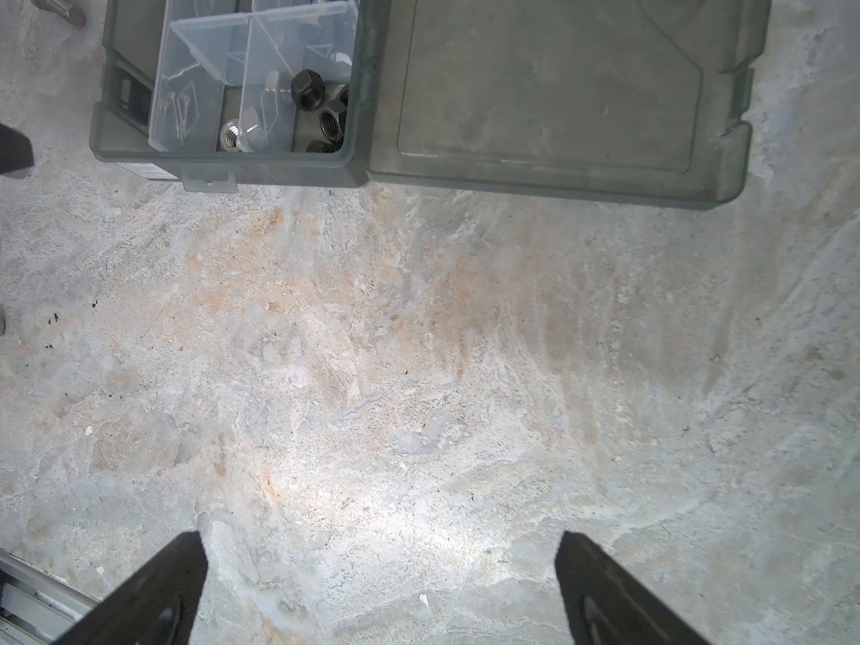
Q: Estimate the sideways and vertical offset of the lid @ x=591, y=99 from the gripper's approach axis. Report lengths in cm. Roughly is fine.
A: Go 13 centimetres right and 11 centimetres up.
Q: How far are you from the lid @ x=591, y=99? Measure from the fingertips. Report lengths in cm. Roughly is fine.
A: Estimated at 26 centimetres.
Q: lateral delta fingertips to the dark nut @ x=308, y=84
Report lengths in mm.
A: About 44 millimetres left, I think.
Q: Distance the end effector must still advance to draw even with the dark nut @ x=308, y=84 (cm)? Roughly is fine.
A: 23 centimetres or so.
